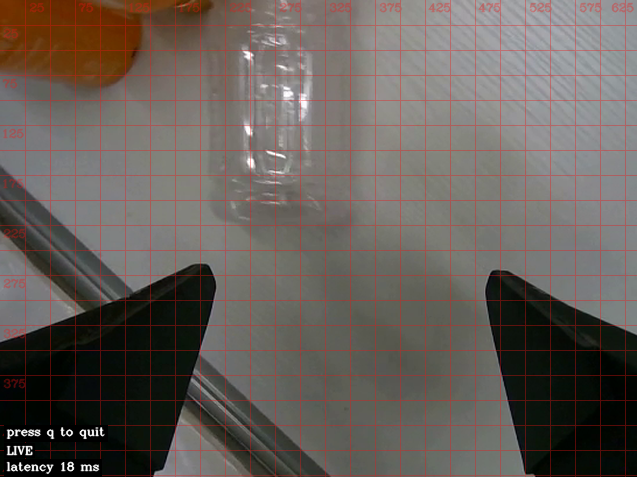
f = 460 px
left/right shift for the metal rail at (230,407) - Left by 7.9 cm.
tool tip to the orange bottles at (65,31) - 17.0 cm.
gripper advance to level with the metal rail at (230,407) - 1.0 cm.
